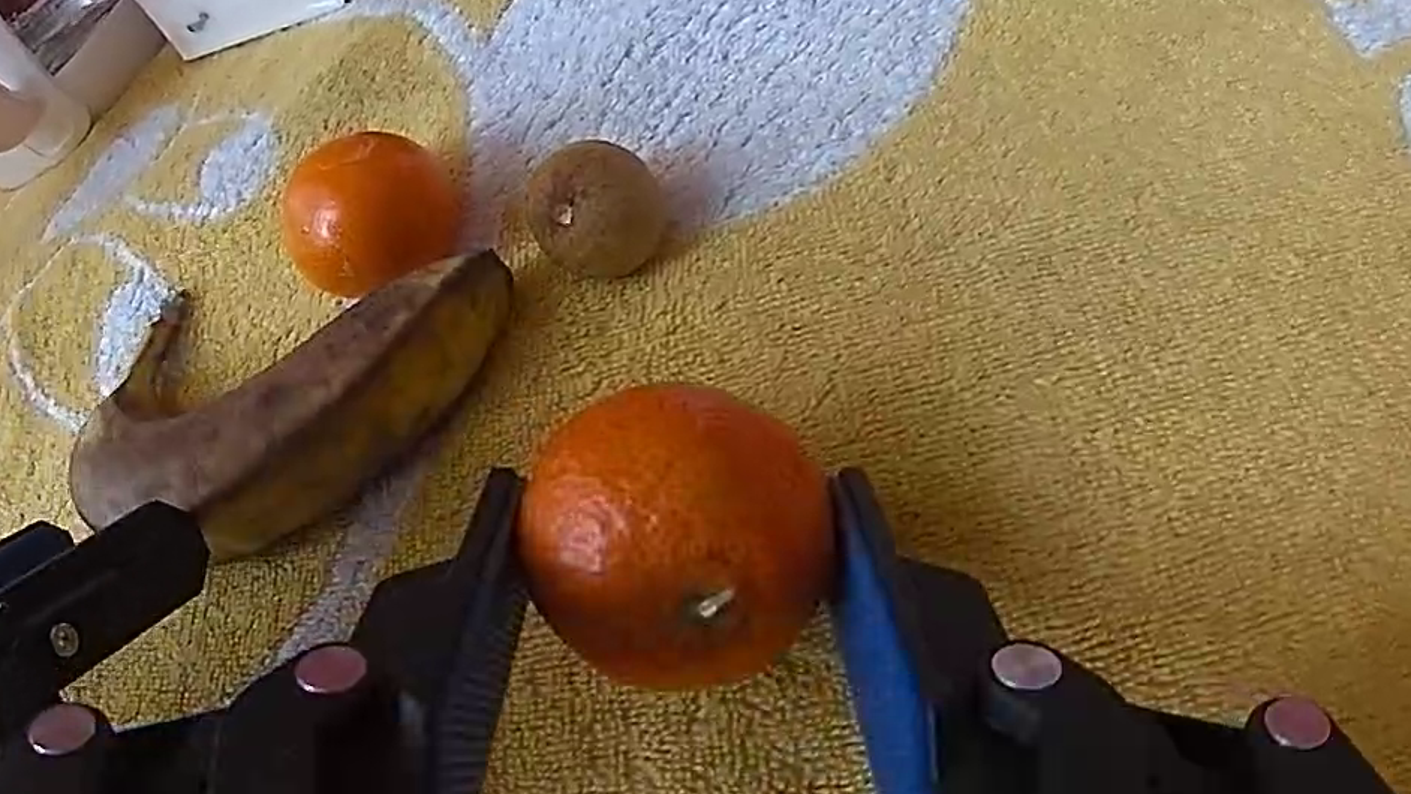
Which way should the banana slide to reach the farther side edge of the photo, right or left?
right
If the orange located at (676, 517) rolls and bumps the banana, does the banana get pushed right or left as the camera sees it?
left
